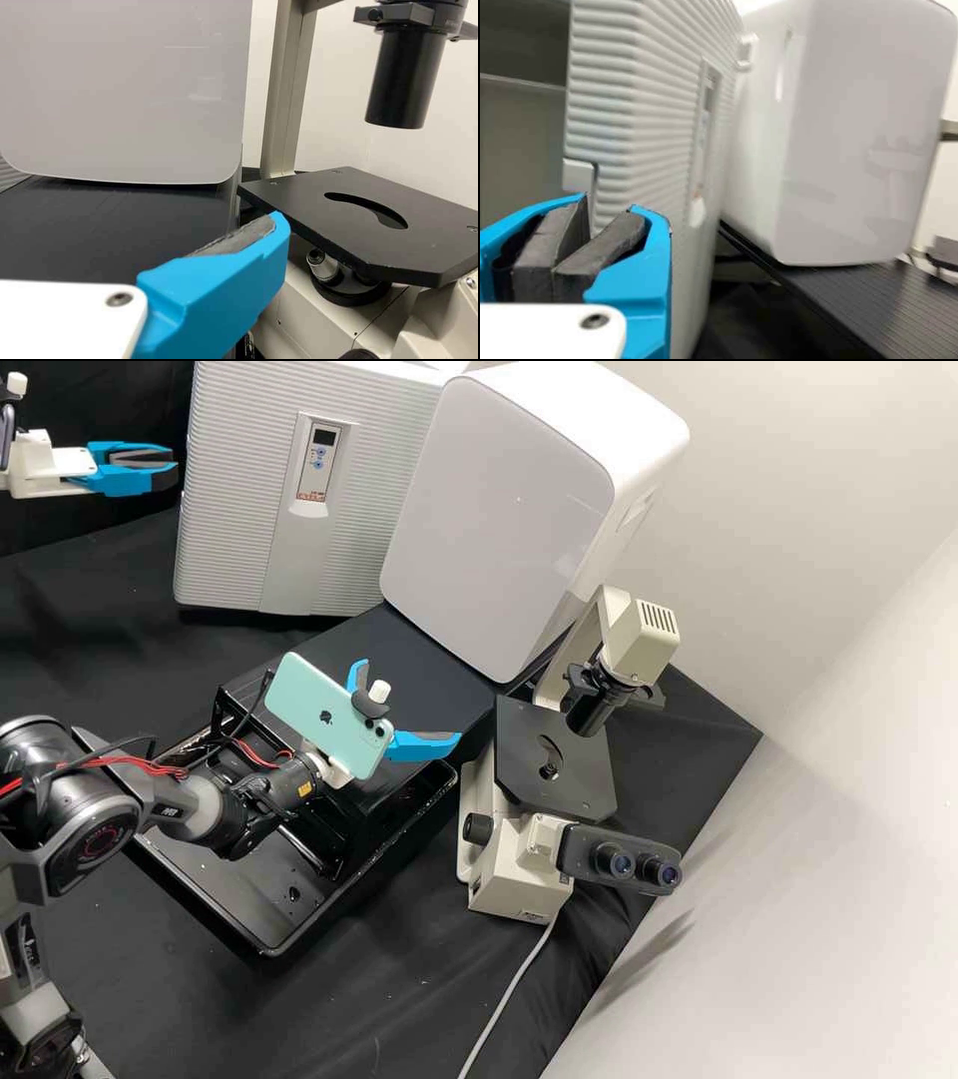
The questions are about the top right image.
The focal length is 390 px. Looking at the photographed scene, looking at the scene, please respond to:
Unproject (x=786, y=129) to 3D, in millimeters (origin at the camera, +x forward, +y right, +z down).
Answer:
(436, 75, -55)

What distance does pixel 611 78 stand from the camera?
0.612 feet

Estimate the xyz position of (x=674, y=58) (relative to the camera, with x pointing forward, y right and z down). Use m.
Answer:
(0.235, -0.027, -0.072)

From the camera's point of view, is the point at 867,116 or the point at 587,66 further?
the point at 867,116

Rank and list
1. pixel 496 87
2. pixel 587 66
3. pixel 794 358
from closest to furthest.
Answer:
pixel 587 66 < pixel 496 87 < pixel 794 358

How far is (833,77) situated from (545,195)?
31.3 cm

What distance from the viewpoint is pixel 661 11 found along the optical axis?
0.673ft

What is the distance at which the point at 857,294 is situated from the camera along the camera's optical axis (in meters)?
0.45

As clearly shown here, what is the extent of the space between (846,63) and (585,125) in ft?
1.07

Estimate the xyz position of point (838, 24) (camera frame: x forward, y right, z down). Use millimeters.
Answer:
(410, 124, -161)

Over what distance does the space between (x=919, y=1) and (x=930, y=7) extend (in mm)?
18

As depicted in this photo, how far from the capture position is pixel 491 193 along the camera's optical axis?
1.014 ft

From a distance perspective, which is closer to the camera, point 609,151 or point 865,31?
point 609,151

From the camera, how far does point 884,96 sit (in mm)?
454

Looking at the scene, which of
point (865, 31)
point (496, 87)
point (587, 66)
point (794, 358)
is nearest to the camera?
point (587, 66)

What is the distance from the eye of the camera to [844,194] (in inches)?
18.52

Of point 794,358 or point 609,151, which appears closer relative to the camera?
point 609,151

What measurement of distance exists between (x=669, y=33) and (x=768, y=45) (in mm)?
271

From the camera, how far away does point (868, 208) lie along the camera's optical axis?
0.49 metres

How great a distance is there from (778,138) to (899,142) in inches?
6.11

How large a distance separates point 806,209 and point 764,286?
0.29m

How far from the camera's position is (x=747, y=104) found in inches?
19.90

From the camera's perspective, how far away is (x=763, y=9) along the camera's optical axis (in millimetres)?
470
